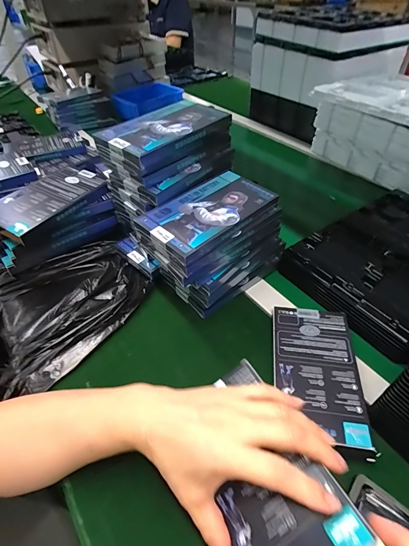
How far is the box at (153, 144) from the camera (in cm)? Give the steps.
Endpoints: (105, 159), (229, 114)
Physical size: about 18.0 cm
Size in pixels = sqrt((229 - 105)^2 + (159 - 114)^2) = 132 px
Focal length: about 310 px
Depth = focal length * physical size / size in pixels = 310 * 18.0 / 132 = 42.3 cm
